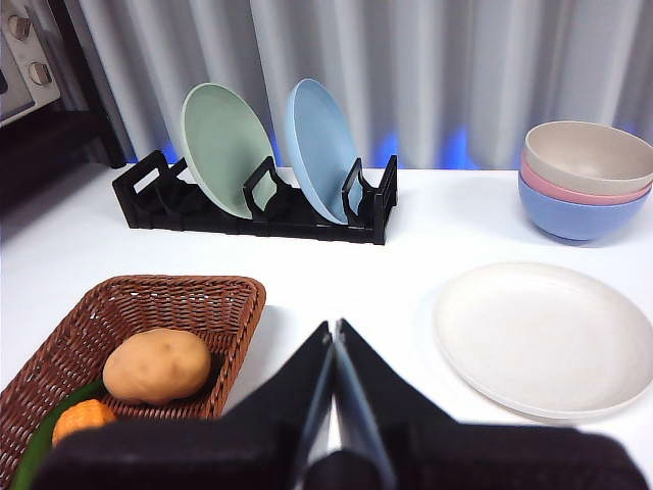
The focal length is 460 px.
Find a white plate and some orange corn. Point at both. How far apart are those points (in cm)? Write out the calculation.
White plate: at (540, 337), depth ≈ 46.4 cm
Orange corn: at (82, 418), depth ≈ 35.2 cm
Offset across the image ≈ 40.1 cm
Depth offset = 46.4 − 35.2 = 11.2 cm
Total distance = √(offset across the image² + depth offset²) = √(40.1² + 11.2²) = 41.6 cm
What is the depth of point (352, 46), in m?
0.70
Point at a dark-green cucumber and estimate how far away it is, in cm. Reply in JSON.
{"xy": [46, 439], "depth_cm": 37.2}
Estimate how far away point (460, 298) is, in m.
0.50
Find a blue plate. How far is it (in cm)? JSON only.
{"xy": [321, 148], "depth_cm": 65.1}
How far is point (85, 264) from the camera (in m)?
0.65
